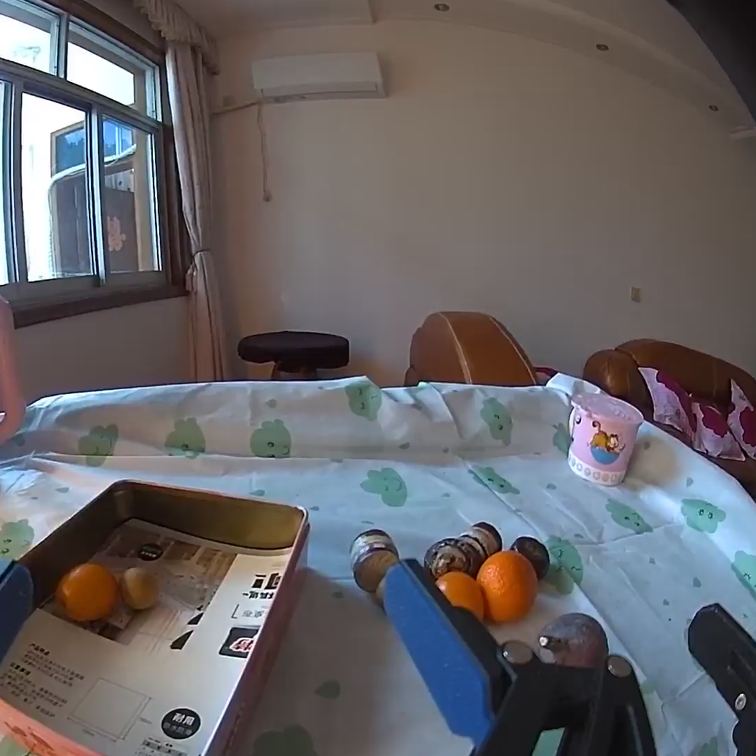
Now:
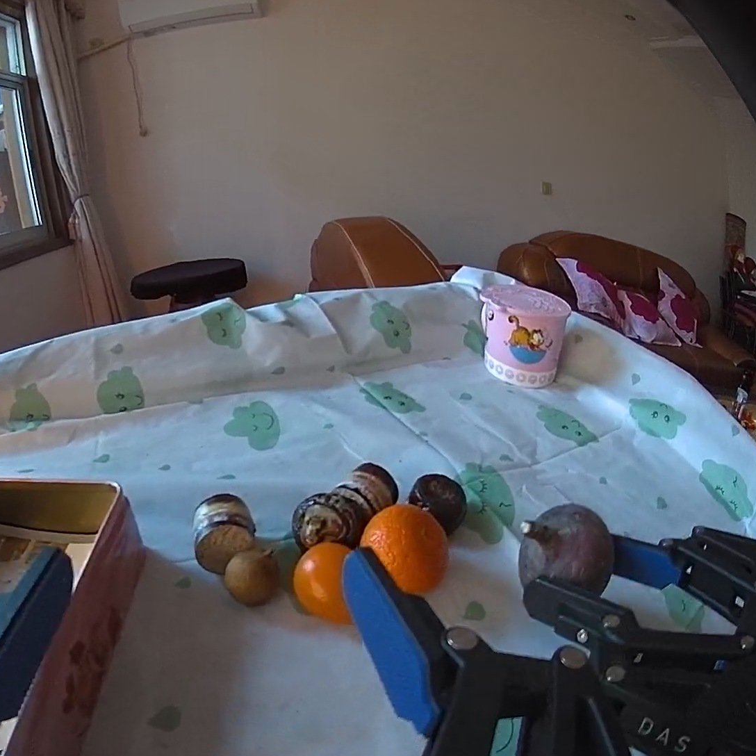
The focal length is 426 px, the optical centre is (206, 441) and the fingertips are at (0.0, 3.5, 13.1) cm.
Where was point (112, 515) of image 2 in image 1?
[301, 533]
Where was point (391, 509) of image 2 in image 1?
[504, 552]
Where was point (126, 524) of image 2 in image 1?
[306, 543]
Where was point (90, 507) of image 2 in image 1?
[260, 527]
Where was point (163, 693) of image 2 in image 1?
[325, 672]
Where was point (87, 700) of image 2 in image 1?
[267, 671]
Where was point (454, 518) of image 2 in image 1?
[541, 570]
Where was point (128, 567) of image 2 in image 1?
[300, 576]
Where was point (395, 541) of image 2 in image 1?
[505, 573]
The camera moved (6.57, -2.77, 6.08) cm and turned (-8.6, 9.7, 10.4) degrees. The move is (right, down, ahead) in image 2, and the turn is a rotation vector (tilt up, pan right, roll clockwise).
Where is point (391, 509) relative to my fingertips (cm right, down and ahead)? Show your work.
Same point in image 1: (504, 552)
Lens distortion: too large to triangulate
Estimated depth ≈ 18.5 cm
Right of the camera ≈ 8.7 cm
Down from the camera ≈ 3.2 cm
Offset = (right, down, depth) - fingertips = (8.7, 3.2, 18.5) - (0.0, 3.5, 13.1) = (8.7, -0.3, 5.4) cm
Would closing now pinch that exact spot? no
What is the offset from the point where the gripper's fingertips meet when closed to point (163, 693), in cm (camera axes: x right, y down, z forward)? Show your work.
Same point in image 1: (325, 672)
Lens distortion: noticeable, but triangulation still works here
With the camera's turn undone = (325, 672) rotated by (8.6, -9.7, -10.4) degrees = (276, 572)
Shift in y = 572 - 693 = -121 px
Pixels from centre = 572 - 441 = 131 px
Depth = (focal length × move down - pixels from centre × move ahead) / shift = (426 × (-2.77) - 131 × 6.08) / (-121) = (-1180.02 - 796.48) / (-121) = -1976.5 / (-121) = 16.3 cm
Right of the camera ≈ -1.9 cm
Down from the camera ≈ 11.0 cm
Offset = (right, down, depth) - fingertips = (-1.9, 11.0, 16.3) - (0.0, 3.5, 13.1) = (-1.9, 7.5, 3.2) cm
Would closing now pinch that exact spot? no
